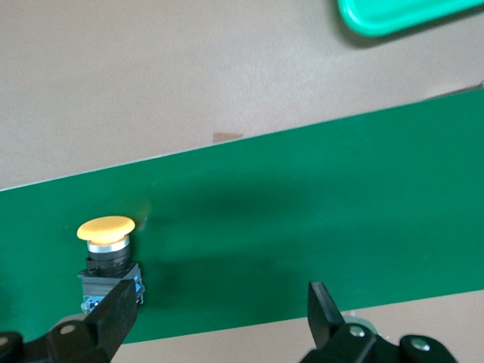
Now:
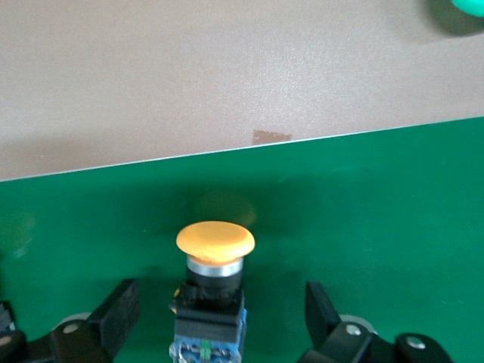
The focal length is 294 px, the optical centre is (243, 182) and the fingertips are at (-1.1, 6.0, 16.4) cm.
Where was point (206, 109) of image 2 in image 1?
[174, 119]
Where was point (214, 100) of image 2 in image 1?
[180, 111]
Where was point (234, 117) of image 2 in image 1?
[197, 123]
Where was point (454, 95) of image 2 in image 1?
[366, 94]
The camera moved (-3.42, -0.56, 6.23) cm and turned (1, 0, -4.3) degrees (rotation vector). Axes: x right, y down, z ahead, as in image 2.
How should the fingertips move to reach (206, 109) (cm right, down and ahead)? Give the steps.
Same point in image 1: (174, 119)
Lens distortion: small
Without the rotation = (174, 119) rotated by (-1, 0, 4.3) degrees = (179, 119)
Disparity in x = 179 - 206 = -27 px
Pixels from centre = 179 - 243 = -64 px
Depth = (focal length × move right - pixels from centre × move ahead) / disparity = (294 × (-3.42) - (-64) × 6.23) / (-27) = (-1005.48 - (-398.72)) / (-27) = -606.76 / (-27) = 22.5 cm
Right of the camera = (x - centre x) × depth / focal length = (206 - 243) × 22.5 / 294 = -2.8 cm
Down from the camera = (y - centre y) × depth / focal length = (109 - 182) × 22.5 / 294 = -5.6 cm
Offset = (right, down, depth) - fingertips = (-2.8, -5.6, 22.5) - (-1.1, 6.0, 16.4) = (-1.7, -11.6, 6.1) cm
If I closed now, would that point be between the fingertips? no
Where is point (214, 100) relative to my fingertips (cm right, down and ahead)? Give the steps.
Same point in image 1: (180, 111)
Lens distortion: small
Without the rotation = (180, 111) rotated by (-1, 0, 4.3) degrees = (186, 112)
Disparity in x = 186 - 214 = -28 px
Pixels from centre = 186 - 243 = -57 px
Depth = (focal length × move right - pixels from centre × move ahead) / disparity = (294 × (-3.42) - (-57) × 6.23) / (-28) = (-1005.48 - (-355.11)) / (-28) = -650.37 / (-28) = 23.2 cm
Right of the camera = (x - centre x) × depth / focal length = (214 - 243) × 23.2 / 294 = -2.3 cm
Down from the camera = (y - centre y) × depth / focal length = (100 - 182) × 23.2 / 294 = -6.5 cm
Offset = (right, down, depth) - fingertips = (-2.3, -6.5, 23.2) - (-1.1, 6.0, 16.4) = (-1.2, -12.5, 6.8) cm
If I closed now, would that point be between the fingertips? no
